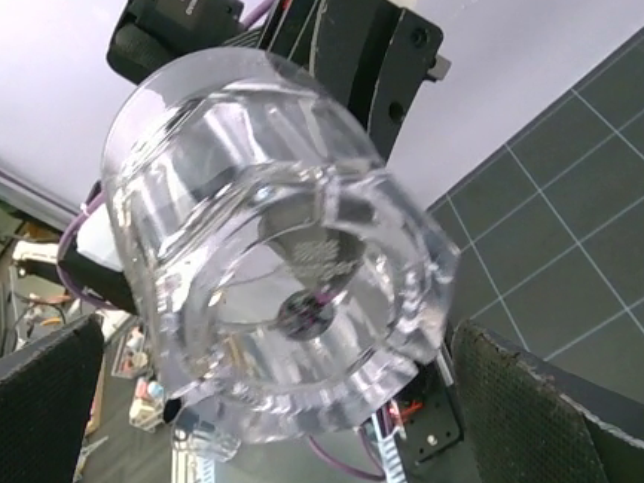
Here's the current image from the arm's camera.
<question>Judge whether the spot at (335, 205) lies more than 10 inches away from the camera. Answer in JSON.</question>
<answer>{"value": false}</answer>
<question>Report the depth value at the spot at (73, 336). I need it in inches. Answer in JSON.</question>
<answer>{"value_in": 4.8}</answer>
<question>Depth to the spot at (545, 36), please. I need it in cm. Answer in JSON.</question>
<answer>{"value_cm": 80.0}</answer>
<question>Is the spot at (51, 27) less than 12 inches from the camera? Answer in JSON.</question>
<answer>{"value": false}</answer>
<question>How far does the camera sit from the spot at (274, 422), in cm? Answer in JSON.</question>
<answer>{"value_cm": 12.5}</answer>
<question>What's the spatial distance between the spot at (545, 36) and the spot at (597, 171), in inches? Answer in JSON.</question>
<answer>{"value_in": 8.5}</answer>
